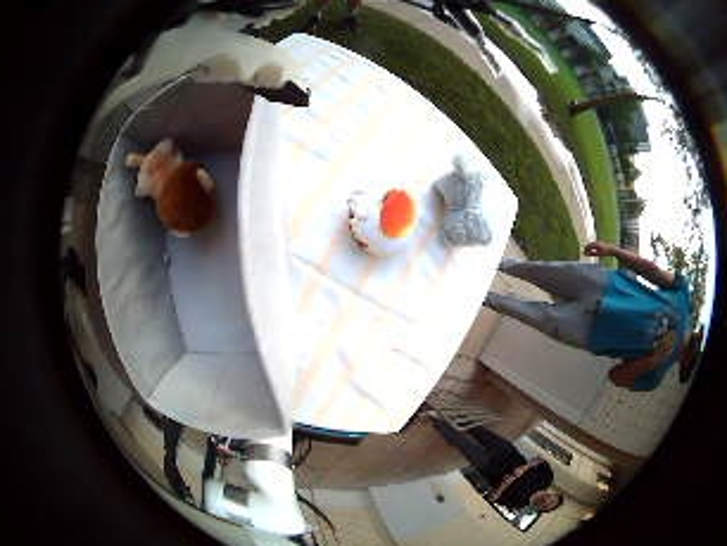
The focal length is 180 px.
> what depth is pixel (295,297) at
26.3 centimeters
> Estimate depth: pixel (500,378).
124.7 centimeters
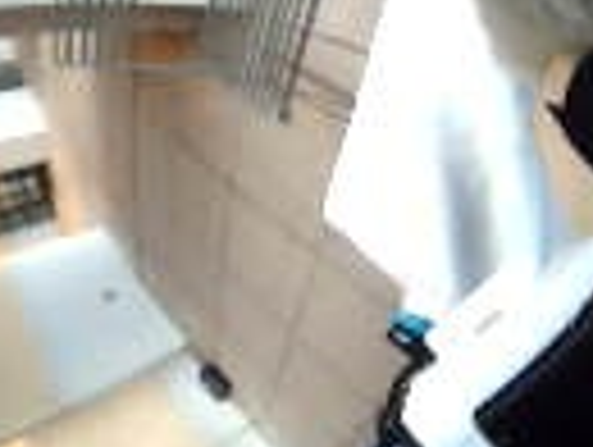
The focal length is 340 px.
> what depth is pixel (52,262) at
359.3 centimeters
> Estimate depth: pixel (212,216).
210.4 centimeters
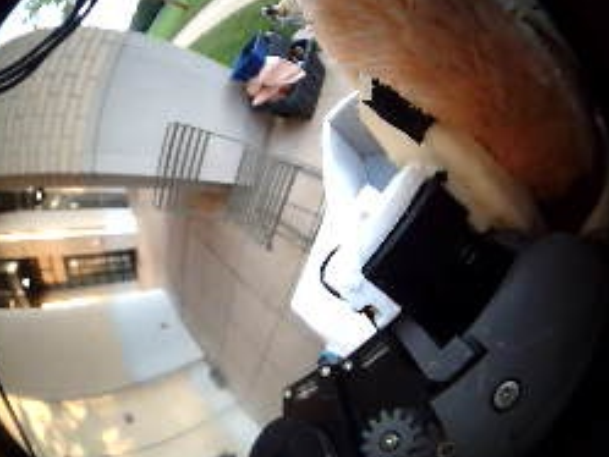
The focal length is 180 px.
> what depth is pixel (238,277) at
173.3 centimeters
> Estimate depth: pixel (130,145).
65.3 centimeters
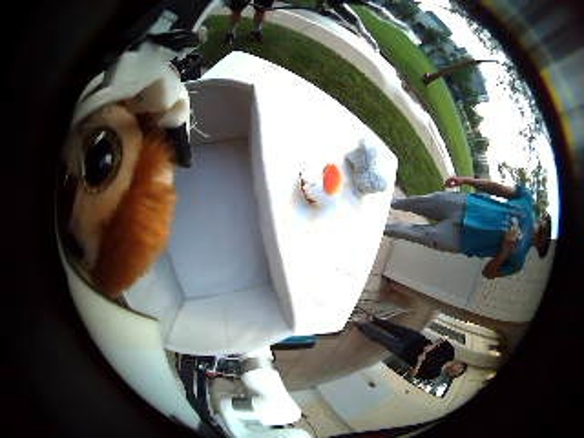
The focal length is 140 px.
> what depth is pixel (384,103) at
161.0 centimeters
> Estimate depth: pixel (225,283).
23.6 centimeters
